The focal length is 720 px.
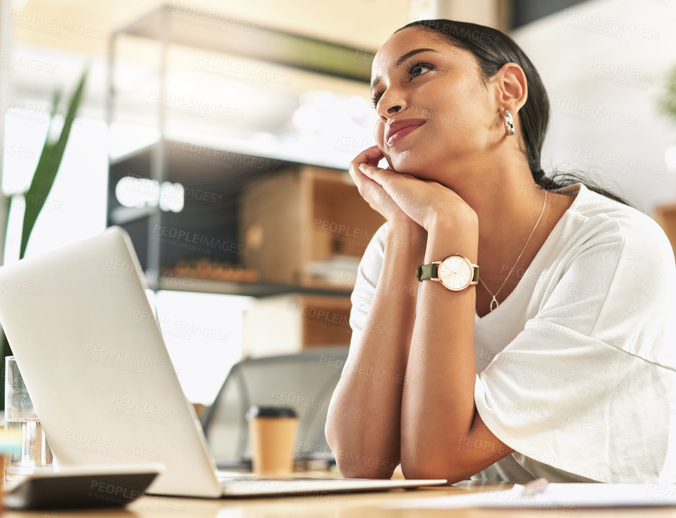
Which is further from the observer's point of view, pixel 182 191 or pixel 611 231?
pixel 182 191

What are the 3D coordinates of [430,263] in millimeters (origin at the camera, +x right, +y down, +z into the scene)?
(137, 7, 1075)

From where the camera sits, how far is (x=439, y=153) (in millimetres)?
1244

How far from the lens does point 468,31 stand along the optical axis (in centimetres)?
135

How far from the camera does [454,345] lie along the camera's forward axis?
101cm

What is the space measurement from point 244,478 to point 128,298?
361 millimetres

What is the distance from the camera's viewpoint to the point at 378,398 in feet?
3.65

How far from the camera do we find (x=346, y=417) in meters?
1.13

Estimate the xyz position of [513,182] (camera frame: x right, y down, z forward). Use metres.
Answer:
(0.32, -0.14, 1.31)

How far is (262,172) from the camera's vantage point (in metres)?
3.61

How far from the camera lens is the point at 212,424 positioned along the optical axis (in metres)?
2.49

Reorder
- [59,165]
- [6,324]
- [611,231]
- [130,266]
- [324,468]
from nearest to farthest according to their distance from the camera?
[130,266] → [6,324] → [611,231] → [324,468] → [59,165]

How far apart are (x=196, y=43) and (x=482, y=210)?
2.32 metres

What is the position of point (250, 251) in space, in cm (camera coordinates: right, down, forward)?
(-44, -4, 365)

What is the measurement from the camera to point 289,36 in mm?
3438

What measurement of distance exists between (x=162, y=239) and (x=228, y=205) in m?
0.57

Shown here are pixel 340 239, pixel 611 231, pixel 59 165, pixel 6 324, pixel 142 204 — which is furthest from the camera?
pixel 340 239

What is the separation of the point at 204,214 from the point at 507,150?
241 centimetres

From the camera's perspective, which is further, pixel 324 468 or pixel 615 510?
pixel 324 468

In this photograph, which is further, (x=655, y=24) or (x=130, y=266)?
(x=655, y=24)

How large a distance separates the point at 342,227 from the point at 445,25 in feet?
8.28

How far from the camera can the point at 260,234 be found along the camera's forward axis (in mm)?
3639

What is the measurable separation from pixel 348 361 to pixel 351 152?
262cm
